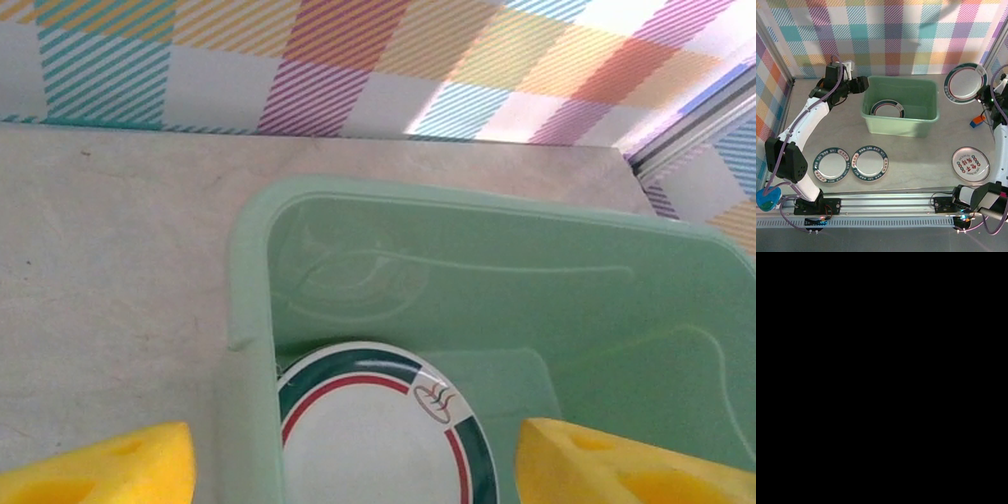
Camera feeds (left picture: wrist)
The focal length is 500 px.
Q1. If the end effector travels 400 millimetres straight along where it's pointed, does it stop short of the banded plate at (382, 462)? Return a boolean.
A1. false

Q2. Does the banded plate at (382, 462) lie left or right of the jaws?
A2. Right for the banded plate at (382, 462).

